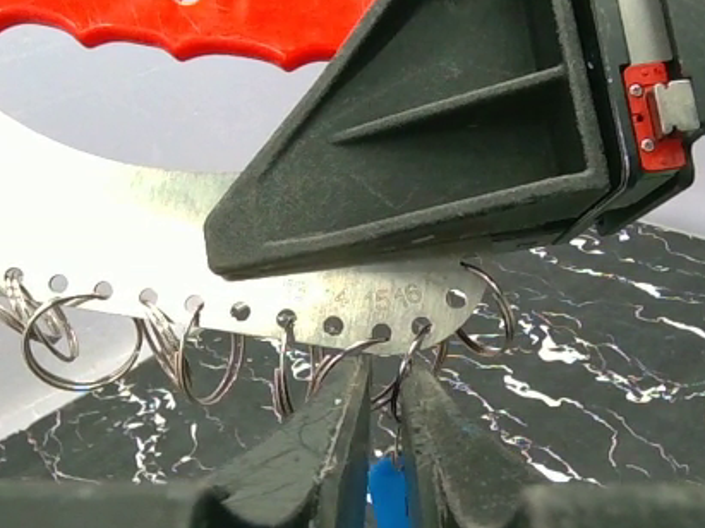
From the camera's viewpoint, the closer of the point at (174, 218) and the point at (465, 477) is the point at (465, 477).
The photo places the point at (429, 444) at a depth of 9.3cm.
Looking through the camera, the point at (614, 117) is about 11.8cm away.
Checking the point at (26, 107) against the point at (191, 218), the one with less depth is the point at (191, 218).
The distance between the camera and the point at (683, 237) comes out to 66.3cm.
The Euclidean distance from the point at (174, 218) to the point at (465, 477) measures 9.3cm.
